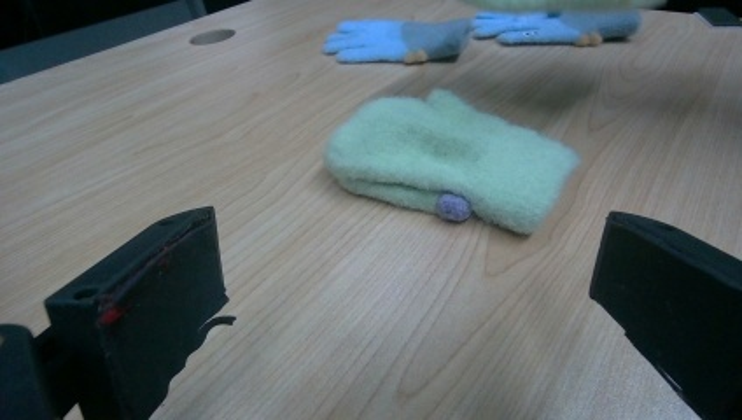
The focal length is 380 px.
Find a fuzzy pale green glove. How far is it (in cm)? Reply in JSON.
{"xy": [415, 151], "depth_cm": 18.6}
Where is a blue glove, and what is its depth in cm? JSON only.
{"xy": [366, 41], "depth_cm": 33.7}
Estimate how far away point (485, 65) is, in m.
0.299
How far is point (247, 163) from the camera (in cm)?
22.5
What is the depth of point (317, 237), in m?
0.176
